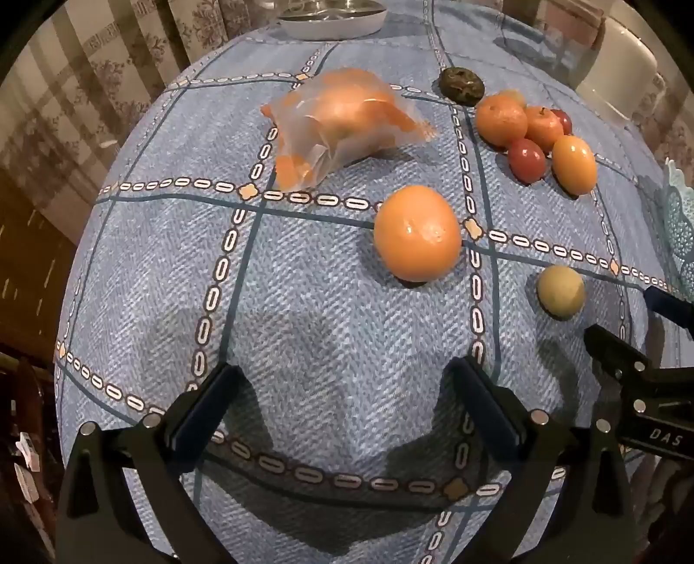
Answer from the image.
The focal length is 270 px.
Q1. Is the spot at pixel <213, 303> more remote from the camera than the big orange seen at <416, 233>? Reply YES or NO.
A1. YES

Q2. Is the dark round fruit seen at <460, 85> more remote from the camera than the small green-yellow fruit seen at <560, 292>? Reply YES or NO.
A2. YES

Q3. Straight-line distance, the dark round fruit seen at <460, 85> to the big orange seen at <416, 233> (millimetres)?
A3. around 165 millimetres

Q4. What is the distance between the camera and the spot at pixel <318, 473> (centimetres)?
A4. around 9.0 centimetres

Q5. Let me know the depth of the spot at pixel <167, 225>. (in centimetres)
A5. around 13.1 centimetres

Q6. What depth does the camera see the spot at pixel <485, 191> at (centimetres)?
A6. around 13.6 centimetres

